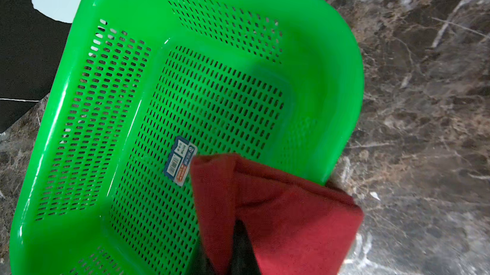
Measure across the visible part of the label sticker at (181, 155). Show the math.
Real span ≈ 5.4 cm
Edge pixels: (171, 180), (188, 140)
Span in pixels = √((188 − 171)² + (180 − 140)²) = 43 px
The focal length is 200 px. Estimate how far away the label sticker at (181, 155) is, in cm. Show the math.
Distance from the camera = focal length × real span ÷ span in pixels = 200 × 5.4 ÷ 43 = 25.1 cm
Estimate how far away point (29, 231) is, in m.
0.232
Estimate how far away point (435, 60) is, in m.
0.176
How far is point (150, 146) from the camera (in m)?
0.277
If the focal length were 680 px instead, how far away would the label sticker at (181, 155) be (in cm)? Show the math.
Distance from the camera = focal length × real span ÷ span in pixels = 680 × 5.4 ÷ 43 = 85.4 cm
